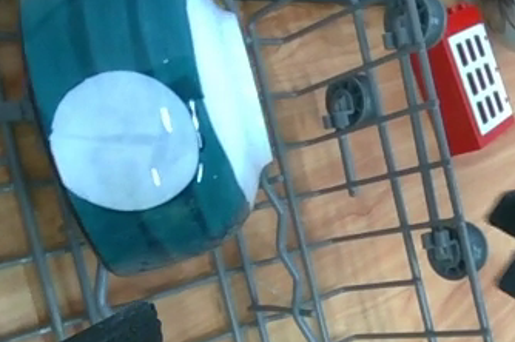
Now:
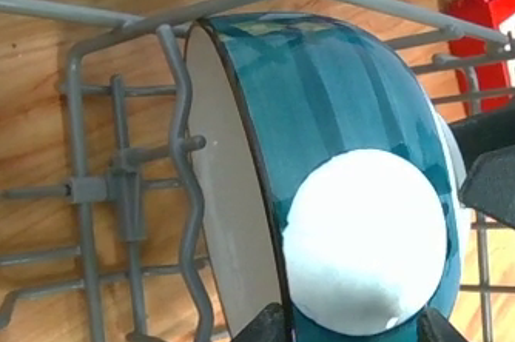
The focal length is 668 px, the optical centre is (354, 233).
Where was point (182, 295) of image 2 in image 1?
hidden
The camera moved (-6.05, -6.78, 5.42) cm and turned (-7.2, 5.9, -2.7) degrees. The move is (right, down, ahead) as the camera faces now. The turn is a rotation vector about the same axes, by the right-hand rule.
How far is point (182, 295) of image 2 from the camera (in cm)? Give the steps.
Match in image 1: hidden, so can't triangulate
Depth by eye ≈ 24.1 cm
